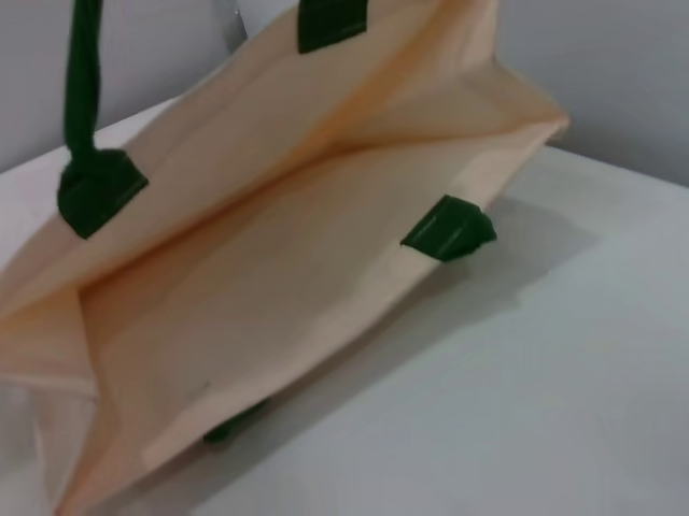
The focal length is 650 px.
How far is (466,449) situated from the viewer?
297 mm

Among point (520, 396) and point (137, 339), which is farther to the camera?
point (137, 339)

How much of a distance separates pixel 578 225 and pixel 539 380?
0.409ft

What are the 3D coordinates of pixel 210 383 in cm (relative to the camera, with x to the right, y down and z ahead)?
(-7.6, 6.7, 35.1)

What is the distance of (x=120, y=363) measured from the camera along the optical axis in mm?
383

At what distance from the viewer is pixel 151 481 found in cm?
32.1

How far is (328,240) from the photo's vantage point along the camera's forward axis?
41.5cm

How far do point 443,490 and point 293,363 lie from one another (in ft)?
0.346

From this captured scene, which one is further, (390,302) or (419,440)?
(390,302)

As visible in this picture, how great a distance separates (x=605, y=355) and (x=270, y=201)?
0.821 feet

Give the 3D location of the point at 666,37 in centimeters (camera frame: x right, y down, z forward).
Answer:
(19.9, -14.1, 41.5)

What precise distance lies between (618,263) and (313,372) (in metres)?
0.179

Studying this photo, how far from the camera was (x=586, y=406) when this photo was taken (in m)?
0.300

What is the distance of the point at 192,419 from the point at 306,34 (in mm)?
200

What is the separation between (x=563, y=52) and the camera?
487 mm

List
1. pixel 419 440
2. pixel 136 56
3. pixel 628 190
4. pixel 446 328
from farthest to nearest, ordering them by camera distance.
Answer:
pixel 136 56 > pixel 628 190 > pixel 446 328 > pixel 419 440

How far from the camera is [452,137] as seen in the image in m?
0.427

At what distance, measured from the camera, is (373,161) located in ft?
1.493

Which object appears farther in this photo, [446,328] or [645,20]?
[645,20]

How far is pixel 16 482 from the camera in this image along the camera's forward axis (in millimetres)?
347

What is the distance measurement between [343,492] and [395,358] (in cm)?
7.9

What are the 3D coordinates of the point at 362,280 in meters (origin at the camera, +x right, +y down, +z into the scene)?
(0.006, 0.012, 0.378)

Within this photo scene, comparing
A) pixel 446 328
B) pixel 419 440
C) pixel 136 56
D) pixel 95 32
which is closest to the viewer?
pixel 95 32
